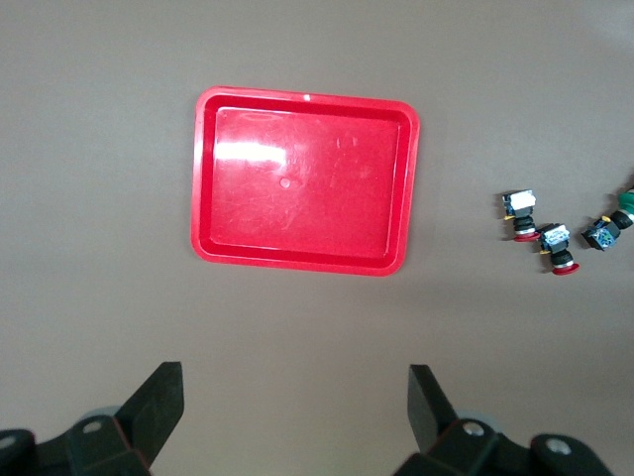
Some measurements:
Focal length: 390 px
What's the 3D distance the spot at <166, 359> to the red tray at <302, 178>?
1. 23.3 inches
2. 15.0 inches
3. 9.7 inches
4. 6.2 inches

2

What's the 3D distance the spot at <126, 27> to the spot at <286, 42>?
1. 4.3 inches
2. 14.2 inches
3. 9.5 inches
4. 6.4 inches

3

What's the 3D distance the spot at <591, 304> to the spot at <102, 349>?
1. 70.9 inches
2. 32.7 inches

2

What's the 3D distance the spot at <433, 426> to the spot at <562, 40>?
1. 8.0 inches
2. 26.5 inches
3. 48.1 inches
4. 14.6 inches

2

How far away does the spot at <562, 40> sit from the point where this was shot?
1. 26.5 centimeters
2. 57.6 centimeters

2

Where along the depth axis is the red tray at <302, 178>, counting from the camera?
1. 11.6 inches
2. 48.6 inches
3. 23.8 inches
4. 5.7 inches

3

